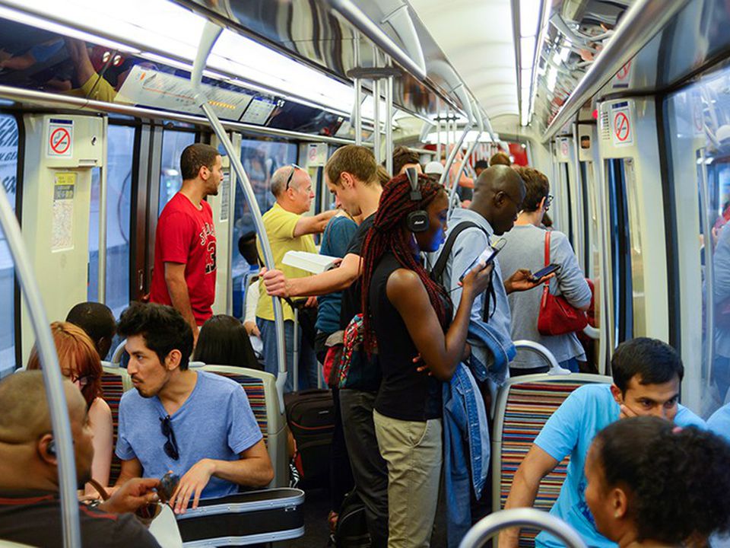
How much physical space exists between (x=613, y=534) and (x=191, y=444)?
1.61m

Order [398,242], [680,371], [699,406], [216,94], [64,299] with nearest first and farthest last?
1. [680,371]
2. [398,242]
3. [699,406]
4. [64,299]
5. [216,94]

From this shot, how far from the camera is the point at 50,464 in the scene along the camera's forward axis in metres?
1.99

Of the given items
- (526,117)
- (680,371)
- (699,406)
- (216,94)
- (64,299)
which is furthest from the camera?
(526,117)

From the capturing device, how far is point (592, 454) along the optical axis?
6.29ft

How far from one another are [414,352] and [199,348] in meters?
1.16

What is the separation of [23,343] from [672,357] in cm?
334

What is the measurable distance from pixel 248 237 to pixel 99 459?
13.7 feet

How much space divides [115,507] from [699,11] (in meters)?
2.01

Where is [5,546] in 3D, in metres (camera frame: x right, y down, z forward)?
(-0.64, 0.48, 1.67)

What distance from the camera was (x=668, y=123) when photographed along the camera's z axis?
455cm

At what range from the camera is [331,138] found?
10072mm

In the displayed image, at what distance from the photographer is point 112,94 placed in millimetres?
4804

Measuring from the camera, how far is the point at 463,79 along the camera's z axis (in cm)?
874

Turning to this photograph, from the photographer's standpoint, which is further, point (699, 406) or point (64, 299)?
point (64, 299)

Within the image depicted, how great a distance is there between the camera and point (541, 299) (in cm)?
468

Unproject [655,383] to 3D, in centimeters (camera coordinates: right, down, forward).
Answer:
(77, 29, 254)

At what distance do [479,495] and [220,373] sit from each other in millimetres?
1029

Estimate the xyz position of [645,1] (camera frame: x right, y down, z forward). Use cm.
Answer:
(65, -63, 220)

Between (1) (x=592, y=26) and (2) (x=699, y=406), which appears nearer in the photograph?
(1) (x=592, y=26)

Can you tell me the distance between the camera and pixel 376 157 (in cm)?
424

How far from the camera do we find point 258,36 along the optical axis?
12.0 ft

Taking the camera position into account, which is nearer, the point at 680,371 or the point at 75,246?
the point at 680,371
